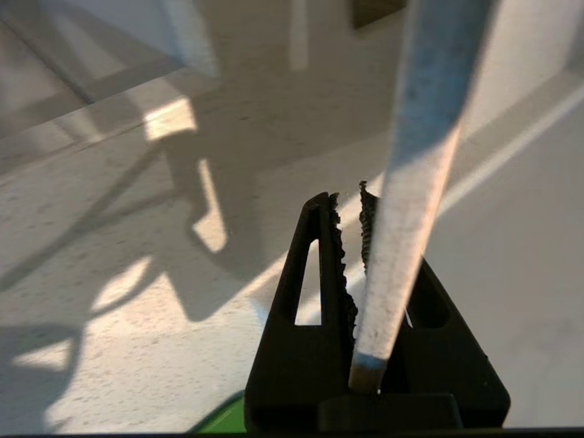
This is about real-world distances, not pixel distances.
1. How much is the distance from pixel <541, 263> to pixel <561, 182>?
I'd say 4.2 inches.
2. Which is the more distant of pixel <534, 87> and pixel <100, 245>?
Pixel <534, 87>, I'd say.
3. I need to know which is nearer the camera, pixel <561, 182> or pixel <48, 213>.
That's pixel <48, 213>.
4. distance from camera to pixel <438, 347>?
3.0 inches or so.
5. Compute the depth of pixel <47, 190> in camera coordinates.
Depth: 5.9 inches.
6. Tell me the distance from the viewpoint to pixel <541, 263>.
Roughly 12.0 inches.
